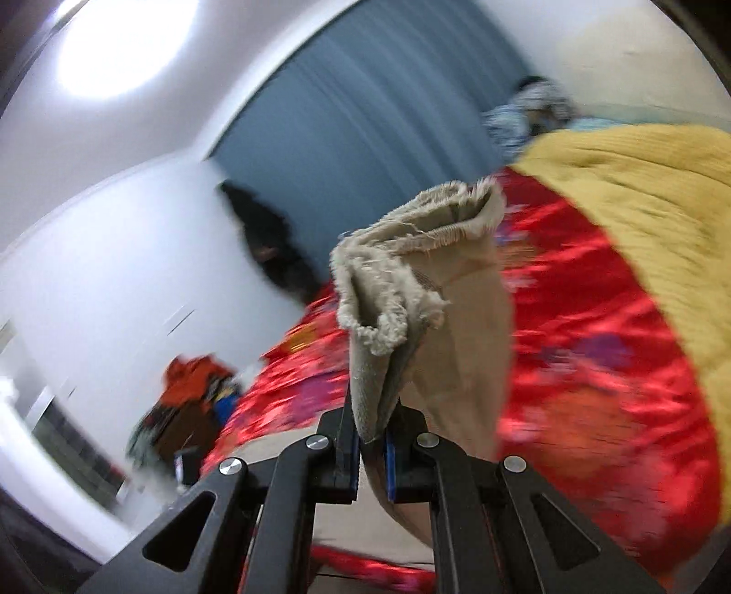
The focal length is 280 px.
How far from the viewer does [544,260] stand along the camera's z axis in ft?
1.77

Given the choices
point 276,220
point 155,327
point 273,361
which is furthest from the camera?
point 276,220

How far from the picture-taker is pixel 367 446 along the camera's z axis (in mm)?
88

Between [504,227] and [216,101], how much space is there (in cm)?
321.9

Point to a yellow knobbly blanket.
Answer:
[648, 192]

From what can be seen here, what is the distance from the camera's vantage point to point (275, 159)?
2505mm

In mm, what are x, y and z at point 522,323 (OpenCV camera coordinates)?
(295, 22, 458)

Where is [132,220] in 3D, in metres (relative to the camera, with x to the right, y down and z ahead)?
(-2.071, -0.822, 1.804)

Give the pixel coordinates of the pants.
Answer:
[410,282]

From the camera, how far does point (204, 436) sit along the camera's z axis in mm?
1499

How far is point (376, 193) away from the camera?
2.47m

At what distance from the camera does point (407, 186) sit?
234.9cm

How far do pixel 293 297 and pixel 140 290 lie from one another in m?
1.64

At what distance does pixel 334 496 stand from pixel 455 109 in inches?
99.78

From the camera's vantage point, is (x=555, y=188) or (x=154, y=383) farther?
(x=154, y=383)

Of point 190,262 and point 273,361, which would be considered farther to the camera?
point 190,262

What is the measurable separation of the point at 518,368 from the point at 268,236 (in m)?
2.71

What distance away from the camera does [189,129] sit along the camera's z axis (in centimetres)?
230.6

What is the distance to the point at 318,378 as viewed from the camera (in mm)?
784
